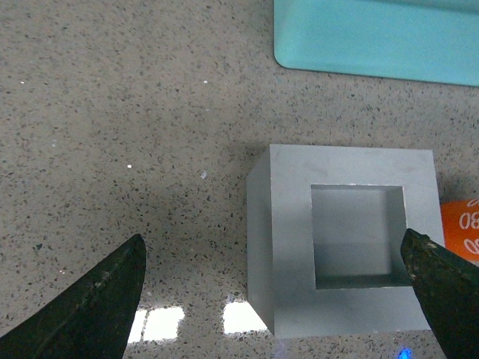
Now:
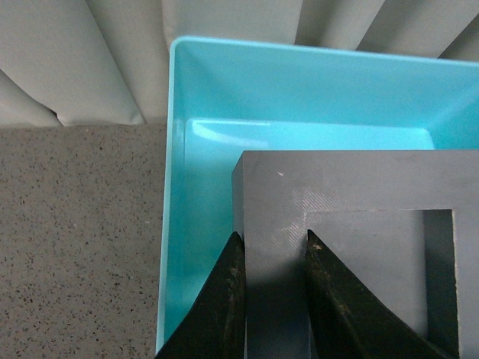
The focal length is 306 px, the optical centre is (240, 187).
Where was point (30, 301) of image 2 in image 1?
[125, 9]
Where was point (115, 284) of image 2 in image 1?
[207, 6]
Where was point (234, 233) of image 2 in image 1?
on the gripper
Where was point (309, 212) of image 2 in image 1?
moved
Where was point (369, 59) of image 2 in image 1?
out of view
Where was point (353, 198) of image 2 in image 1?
moved
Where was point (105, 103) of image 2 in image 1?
out of view
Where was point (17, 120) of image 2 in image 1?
out of view
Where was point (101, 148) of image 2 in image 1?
out of view
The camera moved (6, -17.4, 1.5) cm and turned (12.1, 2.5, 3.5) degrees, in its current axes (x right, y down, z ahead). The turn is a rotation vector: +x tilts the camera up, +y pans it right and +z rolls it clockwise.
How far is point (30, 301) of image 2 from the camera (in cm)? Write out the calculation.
Same point in image 1: (125, 9)
Lens distortion: small
Corrected for the turn = (125, 9) rotated by (-12.1, -2.5, -3.5) degrees = (113, 92)
Parallax in y = 92 - 301 = -209 px
Pixels from centre = 92 - 187 = -95 px
Depth = (focal length * move down - pixels from centre * move ahead) / parallax = (306 * (-17.4) - (-95) * 1.5) / (-209) = (-5324.4 - (-142.5)) / (-209) = -5181.9 / (-209) = 24.8 cm
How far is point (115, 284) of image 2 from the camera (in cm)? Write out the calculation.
Same point in image 1: (207, 6)
Lens distortion: small
Corrected for the turn = (207, 6) rotated by (-12.1, -2.5, -3.5) degrees = (189, 86)
Parallax in y = 86 - 284 = -198 px
Pixels from centre = 86 - 187 = -101 px
Depth = (focal length * move down - pixels from centre * move ahead) / parallax = (306 * (-17.4) - (-101) * 1.5) / (-198) = (-5324.4 - (-151.5)) / (-198) = -5172.9 / (-198) = 26.1 cm
